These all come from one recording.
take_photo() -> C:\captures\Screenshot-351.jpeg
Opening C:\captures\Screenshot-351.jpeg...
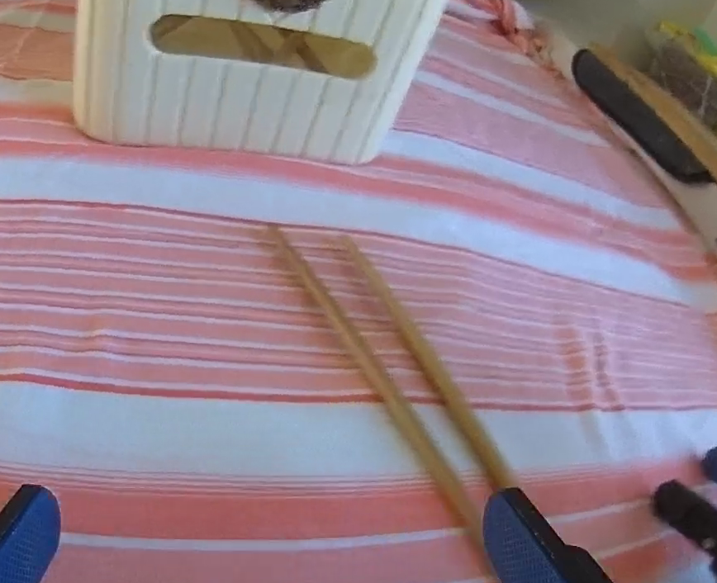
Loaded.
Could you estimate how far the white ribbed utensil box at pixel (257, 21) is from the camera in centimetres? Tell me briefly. 18.4 cm.
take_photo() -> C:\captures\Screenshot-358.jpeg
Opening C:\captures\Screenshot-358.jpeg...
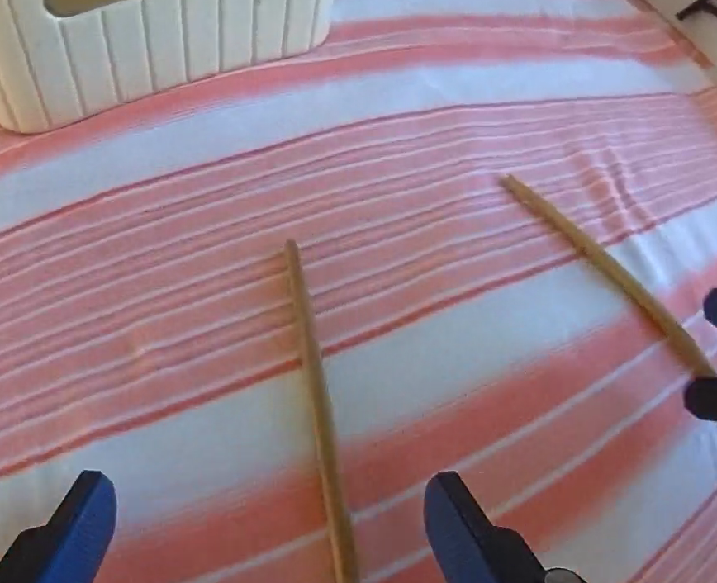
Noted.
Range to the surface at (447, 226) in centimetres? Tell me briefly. 18.0 cm, roughly.
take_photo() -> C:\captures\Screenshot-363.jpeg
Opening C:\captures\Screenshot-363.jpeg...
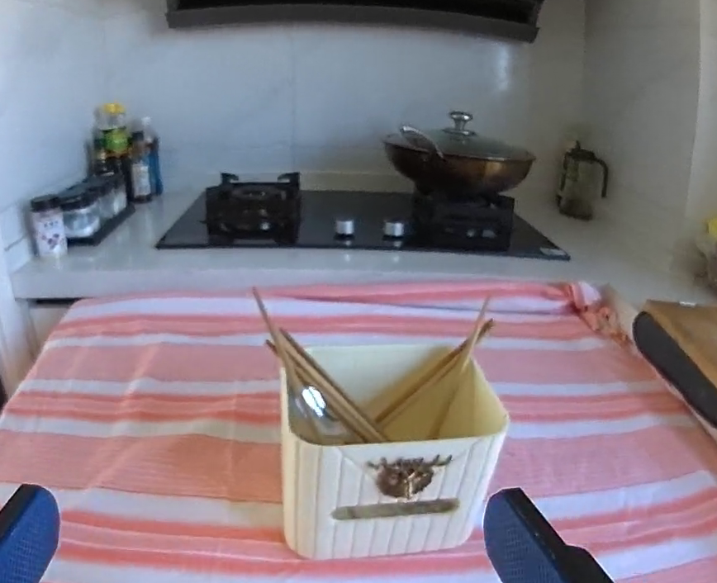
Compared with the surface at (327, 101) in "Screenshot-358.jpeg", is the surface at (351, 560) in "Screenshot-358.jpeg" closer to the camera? yep
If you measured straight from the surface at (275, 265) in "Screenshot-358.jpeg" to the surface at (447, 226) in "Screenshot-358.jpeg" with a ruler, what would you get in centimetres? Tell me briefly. Looks like 6.4 cm.
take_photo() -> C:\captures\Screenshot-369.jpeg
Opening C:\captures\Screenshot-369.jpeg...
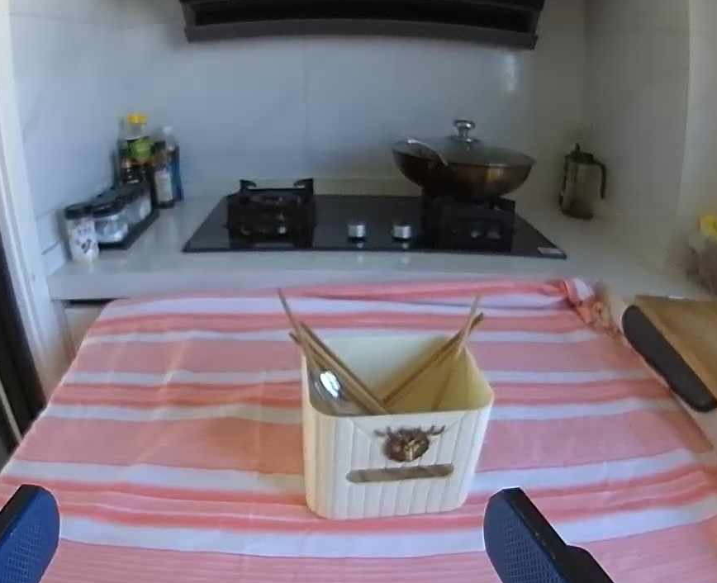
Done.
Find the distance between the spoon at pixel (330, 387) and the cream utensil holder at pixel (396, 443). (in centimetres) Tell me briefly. Somewhere around 10.4 cm.
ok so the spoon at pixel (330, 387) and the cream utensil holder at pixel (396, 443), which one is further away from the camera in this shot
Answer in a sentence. The spoon is further.
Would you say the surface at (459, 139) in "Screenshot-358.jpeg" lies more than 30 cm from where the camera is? nope
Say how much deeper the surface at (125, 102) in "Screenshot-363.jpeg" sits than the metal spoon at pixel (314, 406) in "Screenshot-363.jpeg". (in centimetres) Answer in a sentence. My estimate is 76.0 cm.
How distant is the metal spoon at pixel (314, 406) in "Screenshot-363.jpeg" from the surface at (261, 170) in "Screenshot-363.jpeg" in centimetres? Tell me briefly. 99.2 cm
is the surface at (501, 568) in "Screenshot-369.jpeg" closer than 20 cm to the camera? yep
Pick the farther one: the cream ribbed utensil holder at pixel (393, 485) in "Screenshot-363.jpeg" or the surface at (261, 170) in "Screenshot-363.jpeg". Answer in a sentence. The surface at (261, 170) in "Screenshot-363.jpeg" is deeper.
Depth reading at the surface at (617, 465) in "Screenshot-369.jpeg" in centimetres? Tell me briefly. Looks like 51.1 cm.
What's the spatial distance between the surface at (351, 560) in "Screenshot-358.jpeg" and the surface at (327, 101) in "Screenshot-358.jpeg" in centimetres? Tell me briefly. Best guess: 16.9 cm.
